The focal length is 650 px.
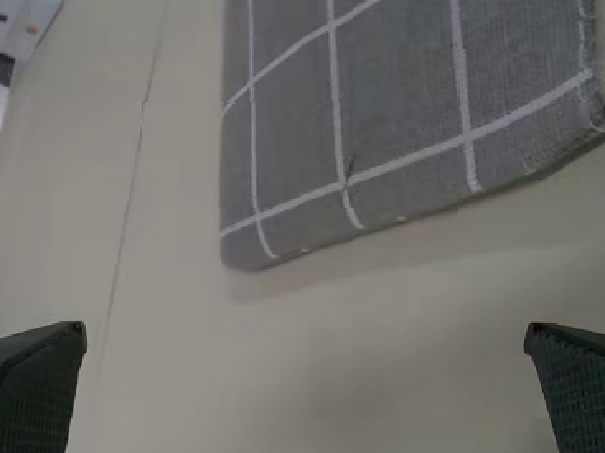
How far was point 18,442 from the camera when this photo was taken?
0.071 meters

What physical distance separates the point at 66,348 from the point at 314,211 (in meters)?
0.094

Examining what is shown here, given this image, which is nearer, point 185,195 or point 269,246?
point 269,246

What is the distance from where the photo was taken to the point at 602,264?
0.111m

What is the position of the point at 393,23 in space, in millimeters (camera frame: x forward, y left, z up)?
(169, -22, 50)

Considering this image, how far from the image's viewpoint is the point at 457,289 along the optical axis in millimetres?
133

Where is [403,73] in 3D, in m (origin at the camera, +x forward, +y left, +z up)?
(0.161, -0.023, 0.036)

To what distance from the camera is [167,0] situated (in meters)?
0.339

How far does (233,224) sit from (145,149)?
11.8cm

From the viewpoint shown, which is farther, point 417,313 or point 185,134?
point 185,134

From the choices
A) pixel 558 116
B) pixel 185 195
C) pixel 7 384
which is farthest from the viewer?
pixel 185 195

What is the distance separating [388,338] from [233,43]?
134mm

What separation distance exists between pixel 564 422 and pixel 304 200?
10.1 centimetres

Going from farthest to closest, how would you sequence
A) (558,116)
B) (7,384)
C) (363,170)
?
1. (363,170)
2. (558,116)
3. (7,384)

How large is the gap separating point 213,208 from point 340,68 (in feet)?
0.240

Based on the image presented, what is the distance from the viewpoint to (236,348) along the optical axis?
193 mm

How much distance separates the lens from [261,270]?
0.638 feet

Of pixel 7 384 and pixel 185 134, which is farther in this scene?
pixel 185 134

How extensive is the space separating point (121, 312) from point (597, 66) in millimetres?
212

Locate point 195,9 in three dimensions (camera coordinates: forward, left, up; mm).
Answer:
(302, 49, 98)

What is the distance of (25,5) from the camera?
554 millimetres

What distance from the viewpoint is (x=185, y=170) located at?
262mm

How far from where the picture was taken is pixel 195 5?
30.3 cm
